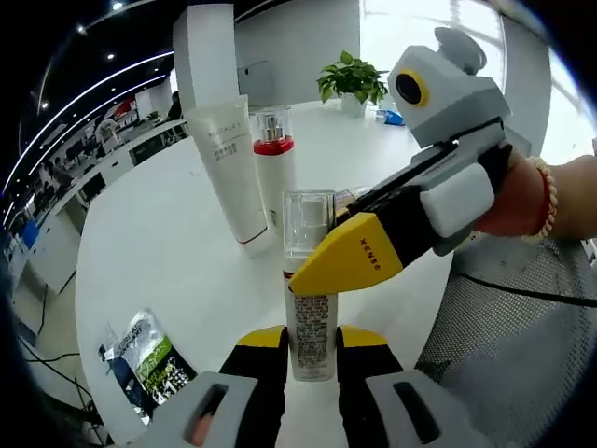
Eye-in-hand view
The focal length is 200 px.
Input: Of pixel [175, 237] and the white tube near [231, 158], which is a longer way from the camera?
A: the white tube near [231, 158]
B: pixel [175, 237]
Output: B: pixel [175, 237]
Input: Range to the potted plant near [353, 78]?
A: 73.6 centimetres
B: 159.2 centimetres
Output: A: 73.6 centimetres
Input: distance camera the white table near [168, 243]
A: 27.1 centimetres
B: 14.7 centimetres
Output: A: 27.1 centimetres
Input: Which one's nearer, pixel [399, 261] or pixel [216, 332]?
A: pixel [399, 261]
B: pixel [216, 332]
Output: A: pixel [399, 261]
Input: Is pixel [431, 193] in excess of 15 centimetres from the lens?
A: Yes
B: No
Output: B: No
